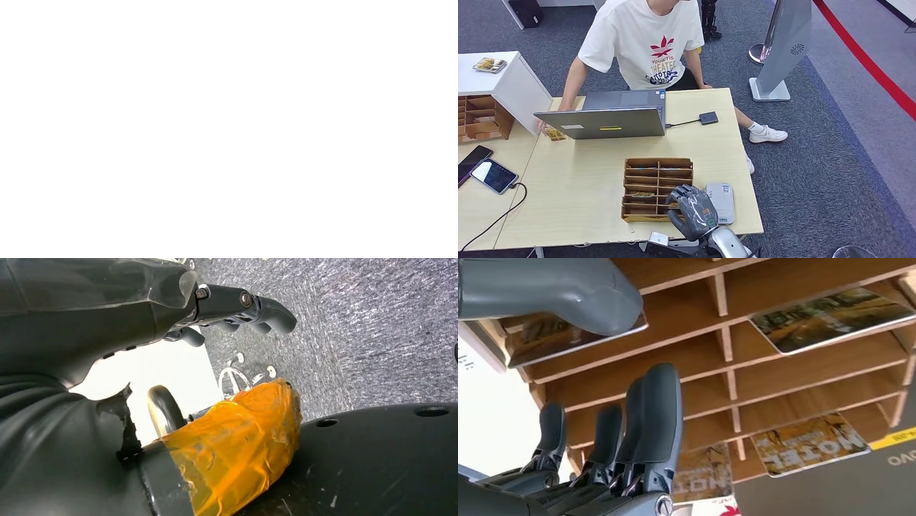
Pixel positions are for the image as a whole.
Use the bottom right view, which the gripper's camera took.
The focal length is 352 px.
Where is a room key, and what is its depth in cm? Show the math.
Position in the image: (833, 319)
Edges: (764, 336), (890, 300)
Span in pixels = √((890 − 764)² + (336 − 300)²) = 131 px
True span ≈ 5.4 cm
Depth = focal length × true span ÷ span in pixels = 352 × 5.4 ÷ 131 = 14.5 cm
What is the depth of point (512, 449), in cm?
42.7
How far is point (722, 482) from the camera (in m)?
0.193
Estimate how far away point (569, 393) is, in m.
0.193
